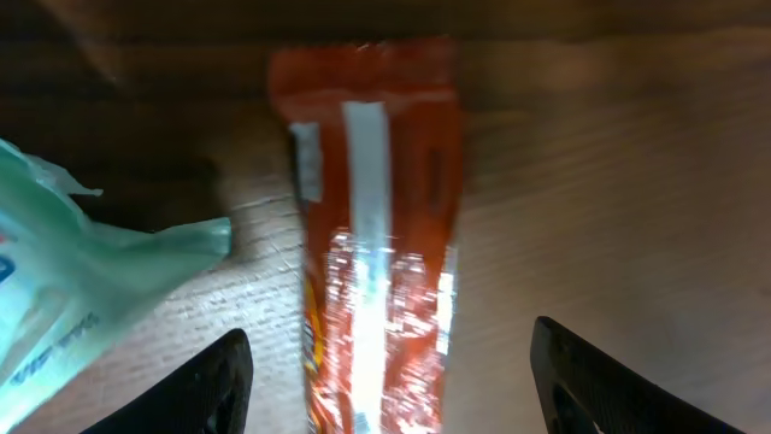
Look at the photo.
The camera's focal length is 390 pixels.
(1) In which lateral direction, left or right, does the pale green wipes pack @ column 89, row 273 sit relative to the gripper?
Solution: Going by the photo, left.
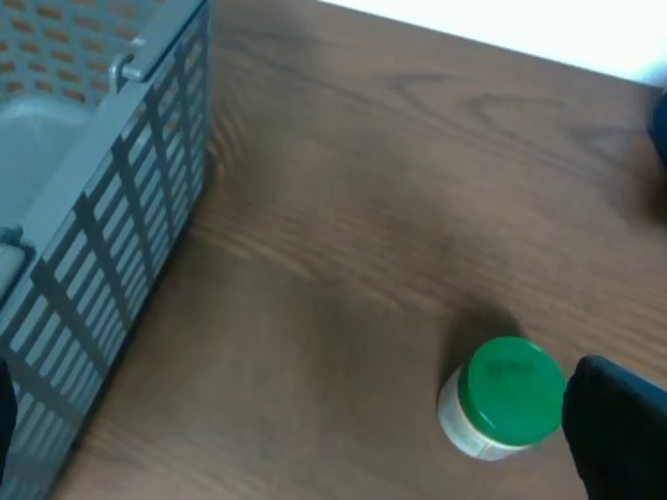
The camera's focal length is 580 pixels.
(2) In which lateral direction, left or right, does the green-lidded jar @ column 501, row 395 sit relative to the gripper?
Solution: Going by the photo, right.
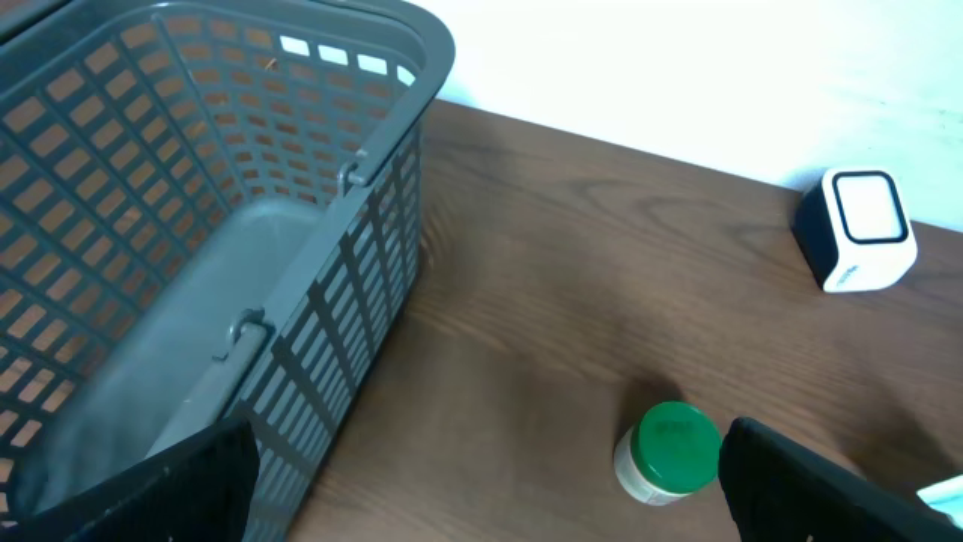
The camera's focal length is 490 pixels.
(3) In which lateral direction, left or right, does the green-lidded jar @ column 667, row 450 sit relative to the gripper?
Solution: Going by the photo, right.
